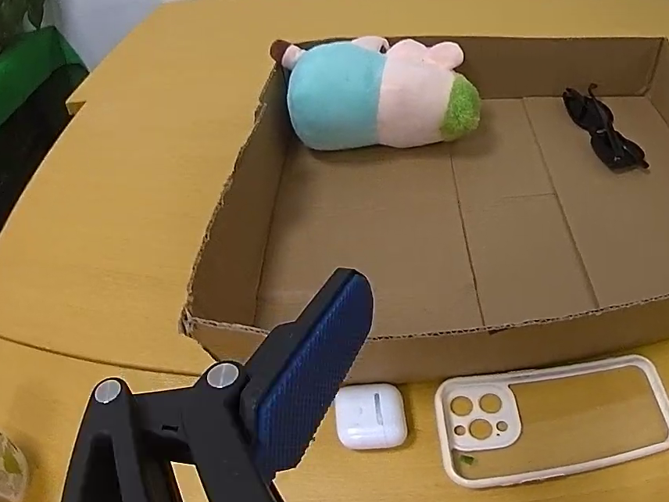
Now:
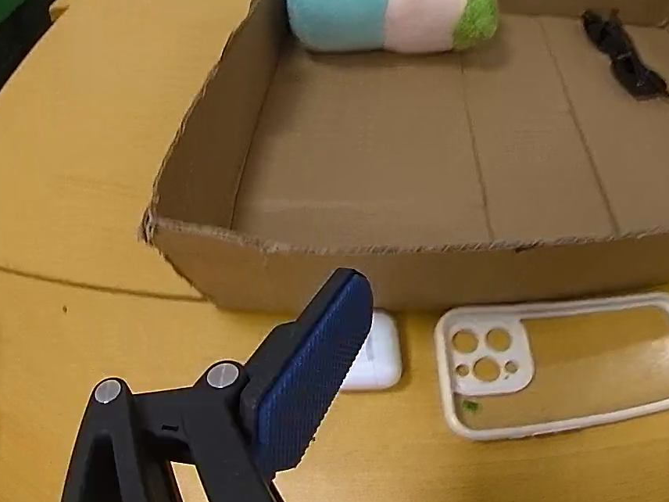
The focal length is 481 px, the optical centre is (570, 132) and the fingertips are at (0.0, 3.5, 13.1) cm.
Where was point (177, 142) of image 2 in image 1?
[203, 249]
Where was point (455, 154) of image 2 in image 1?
[447, 241]
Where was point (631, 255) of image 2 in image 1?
[607, 324]
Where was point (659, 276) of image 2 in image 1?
[635, 339]
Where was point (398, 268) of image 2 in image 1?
[399, 349]
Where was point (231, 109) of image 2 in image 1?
[248, 212]
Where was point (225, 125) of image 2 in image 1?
[244, 226]
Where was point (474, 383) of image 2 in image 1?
[469, 441]
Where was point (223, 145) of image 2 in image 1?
[243, 245]
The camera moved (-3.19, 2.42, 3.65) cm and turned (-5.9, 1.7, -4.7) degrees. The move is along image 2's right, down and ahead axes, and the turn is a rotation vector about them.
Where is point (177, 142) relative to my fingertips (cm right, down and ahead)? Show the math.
In image 1: (203, 249)
Lens distortion: too large to triangulate
Estimated depth ≈ 18.5 cm
Right of the camera ≈ -20.1 cm
Down from the camera ≈ 0.5 cm
From the fingertips = (right, down, depth) - fingertips = (-20.1, 0.5, 18.5) - (0.0, 3.5, 13.1) = (-20.1, -3.0, 5.4) cm
Between the fingers? no
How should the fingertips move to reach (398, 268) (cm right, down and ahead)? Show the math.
In image 1: (399, 349)
Lens distortion: too large to triangulate
Estimated depth ≈ 19.2 cm
Right of the camera ≈ -7.4 cm
Down from the camera ≈ 5.9 cm
From the fingertips = (right, down, depth) - fingertips = (-7.4, 5.9, 19.2) - (0.0, 3.5, 13.1) = (-7.4, 2.4, 6.1) cm
Between the fingers? no
